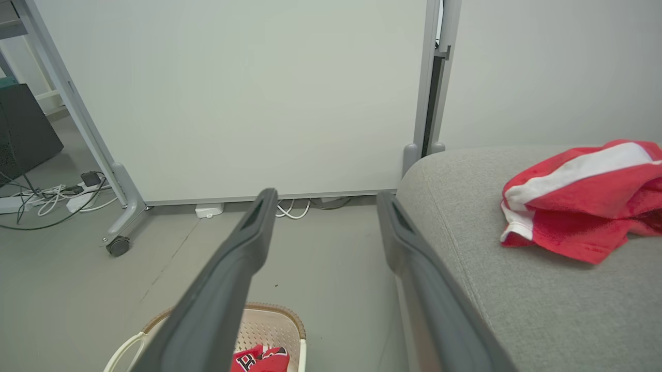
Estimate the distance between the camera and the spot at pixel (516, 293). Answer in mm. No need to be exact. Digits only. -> 225
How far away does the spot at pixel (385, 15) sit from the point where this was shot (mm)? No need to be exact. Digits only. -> 574
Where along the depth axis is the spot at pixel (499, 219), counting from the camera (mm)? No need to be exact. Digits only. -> 297
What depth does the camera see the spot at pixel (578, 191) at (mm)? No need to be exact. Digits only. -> 216
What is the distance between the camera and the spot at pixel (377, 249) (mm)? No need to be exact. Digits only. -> 728
